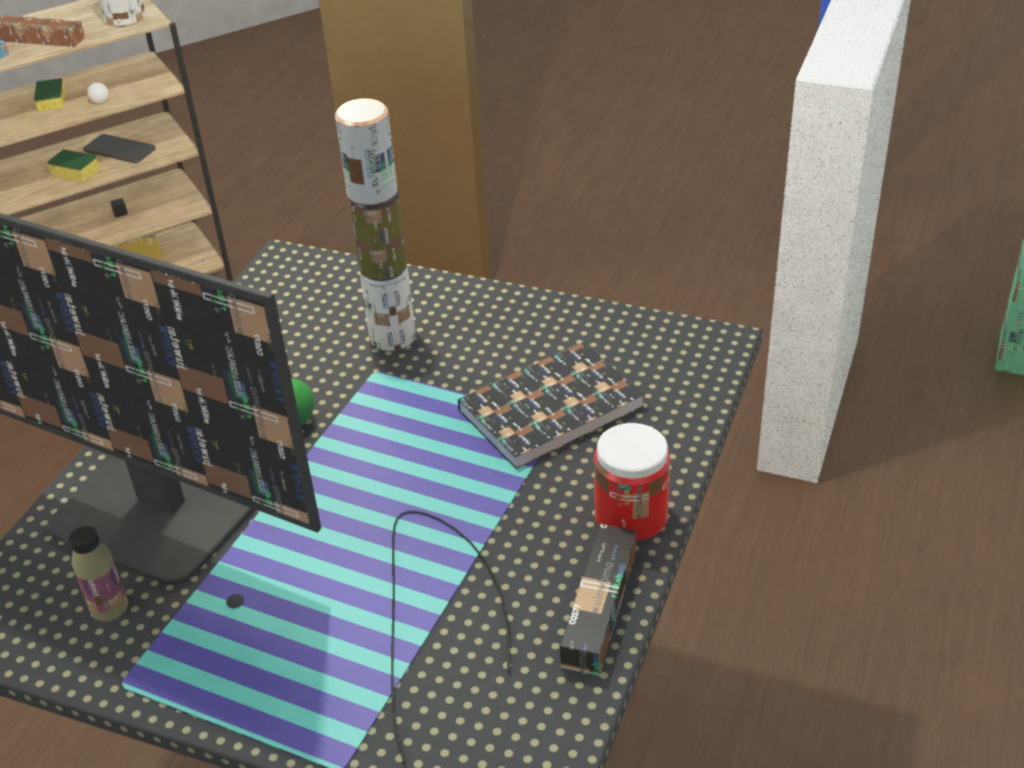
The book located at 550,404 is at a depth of one hundred seventy-three centimetres.
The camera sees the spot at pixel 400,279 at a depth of one hundred seventy-nine centimetres.
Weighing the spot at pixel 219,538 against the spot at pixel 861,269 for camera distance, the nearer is the spot at pixel 219,538.
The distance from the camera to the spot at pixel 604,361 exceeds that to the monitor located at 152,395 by thirty-two centimetres.
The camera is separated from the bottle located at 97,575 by one hundred forty-six centimetres.
